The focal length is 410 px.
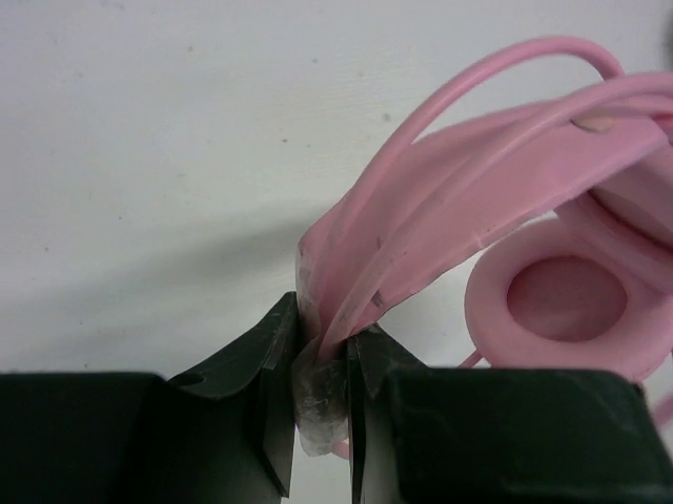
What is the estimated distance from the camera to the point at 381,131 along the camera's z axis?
1.220ft

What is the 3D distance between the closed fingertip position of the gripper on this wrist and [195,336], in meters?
0.206

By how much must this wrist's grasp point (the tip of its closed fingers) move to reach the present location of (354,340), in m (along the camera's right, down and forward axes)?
(0.010, 0.004, -0.052)

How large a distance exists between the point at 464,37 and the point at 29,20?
375 millimetres

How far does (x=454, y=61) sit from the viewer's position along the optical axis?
396 mm

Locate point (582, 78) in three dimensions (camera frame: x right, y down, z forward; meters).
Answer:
(0.263, -0.188, 0.429)

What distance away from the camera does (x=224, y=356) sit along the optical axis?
8.8 cm

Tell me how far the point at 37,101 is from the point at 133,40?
0.087 metres

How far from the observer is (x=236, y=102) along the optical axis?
343 millimetres

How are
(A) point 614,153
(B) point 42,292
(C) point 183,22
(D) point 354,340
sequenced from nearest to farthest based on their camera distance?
(D) point 354,340, (A) point 614,153, (B) point 42,292, (C) point 183,22

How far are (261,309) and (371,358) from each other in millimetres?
260

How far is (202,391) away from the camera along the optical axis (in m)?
0.064

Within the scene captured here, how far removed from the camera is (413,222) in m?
0.112

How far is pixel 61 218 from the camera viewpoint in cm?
30.5

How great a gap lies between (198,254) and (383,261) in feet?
0.809

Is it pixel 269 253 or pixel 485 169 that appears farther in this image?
pixel 269 253

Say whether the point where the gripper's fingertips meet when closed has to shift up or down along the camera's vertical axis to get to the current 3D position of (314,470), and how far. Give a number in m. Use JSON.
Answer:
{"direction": "down", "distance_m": 0.162}

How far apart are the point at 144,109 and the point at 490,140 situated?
29.8 centimetres

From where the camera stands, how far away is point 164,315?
31.7 centimetres

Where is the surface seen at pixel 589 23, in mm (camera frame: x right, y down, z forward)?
(277, -251, 438)

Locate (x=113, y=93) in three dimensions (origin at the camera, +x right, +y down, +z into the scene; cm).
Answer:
(-17.6, -12.7, 32.1)

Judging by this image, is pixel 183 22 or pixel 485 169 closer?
pixel 485 169

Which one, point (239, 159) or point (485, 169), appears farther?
point (239, 159)

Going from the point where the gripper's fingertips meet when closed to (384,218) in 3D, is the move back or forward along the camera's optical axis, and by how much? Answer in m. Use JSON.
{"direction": "back", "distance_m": 0.028}

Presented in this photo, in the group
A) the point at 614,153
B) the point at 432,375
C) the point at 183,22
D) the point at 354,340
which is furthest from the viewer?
the point at 183,22

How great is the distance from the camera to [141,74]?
12.88 inches

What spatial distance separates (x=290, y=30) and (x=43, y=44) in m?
0.195
